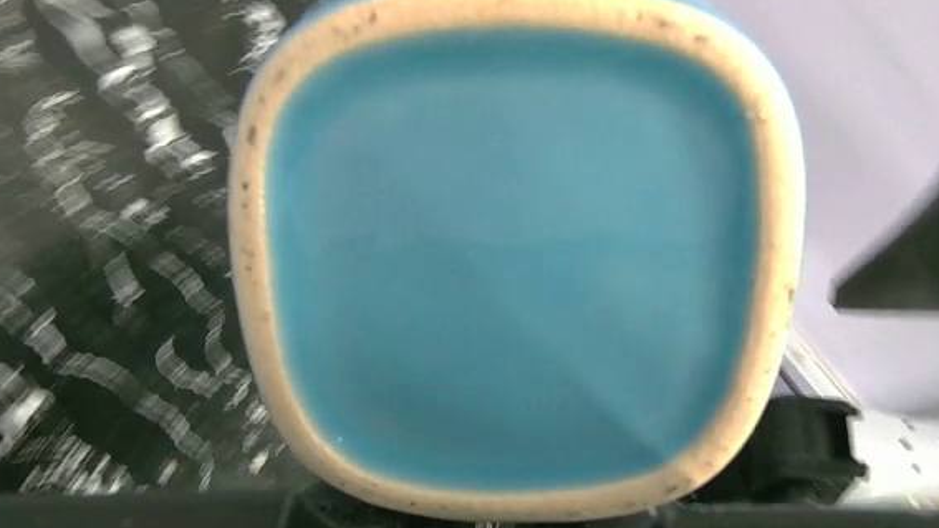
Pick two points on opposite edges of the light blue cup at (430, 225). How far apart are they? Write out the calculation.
Real size ≈ 5.4 cm
Edge pixels: (231, 225), (802, 225)
Apparent size = 802 − 231 = 571 px
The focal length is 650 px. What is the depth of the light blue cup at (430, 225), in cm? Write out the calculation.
Depth = focal length × real size / apparent size = 650 × 5.4 / 571 = 6.1 cm
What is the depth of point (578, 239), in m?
0.06
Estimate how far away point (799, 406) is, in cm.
48.8
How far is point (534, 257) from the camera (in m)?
0.06
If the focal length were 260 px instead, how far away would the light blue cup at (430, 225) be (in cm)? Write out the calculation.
Depth = focal length × real size / apparent size = 260 × 5.4 / 571 = 2.5 cm
